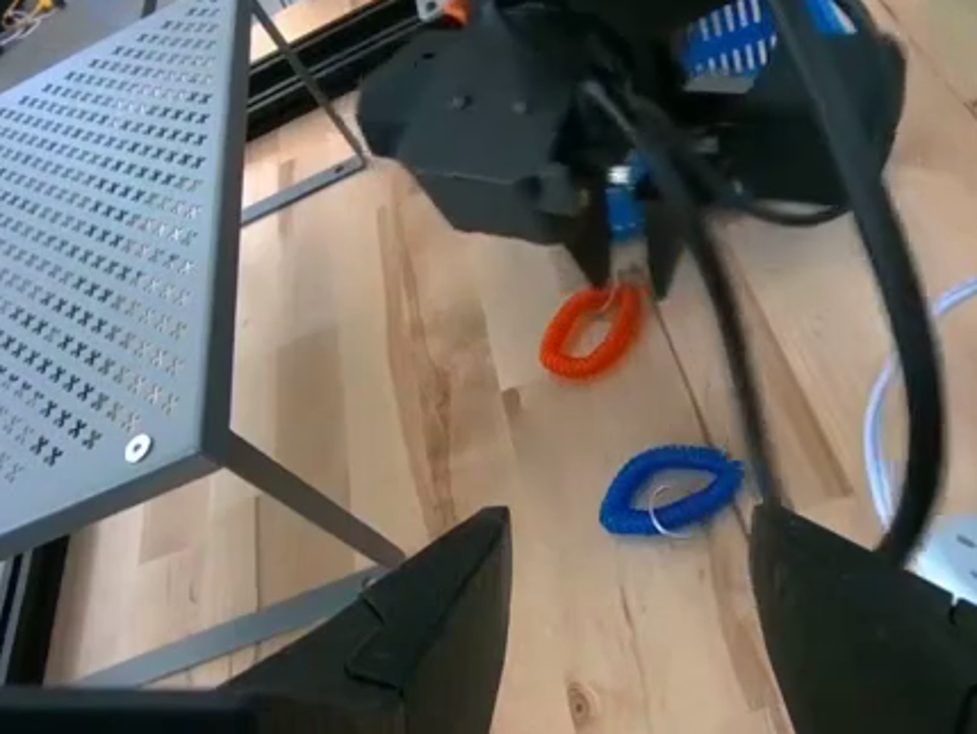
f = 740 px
Query: Along the tool's pointing axis, how far past the tip is the blue coil at (686, 511)?
A: 52.3 centimetres
B: 29.6 centimetres
C: 16.7 centimetres
Result: C
Query: Sideways adjustment for the blue coil at (686, 511)?
A: 3.6 centimetres to the left
B: 3.6 centimetres to the right
Result: B
